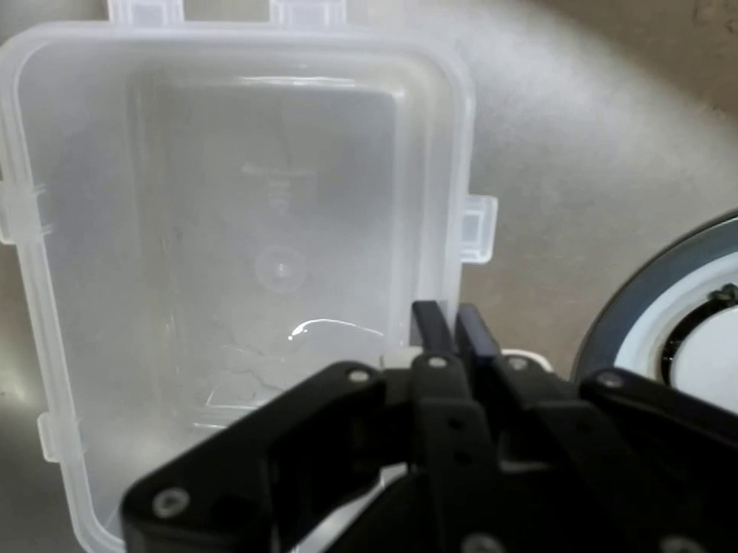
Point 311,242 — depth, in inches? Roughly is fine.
9 in
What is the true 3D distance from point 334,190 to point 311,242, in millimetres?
25 mm
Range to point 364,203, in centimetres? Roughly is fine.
23 cm
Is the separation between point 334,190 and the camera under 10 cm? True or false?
false
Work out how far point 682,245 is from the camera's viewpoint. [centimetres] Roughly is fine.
26 cm
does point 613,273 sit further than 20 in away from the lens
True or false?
false
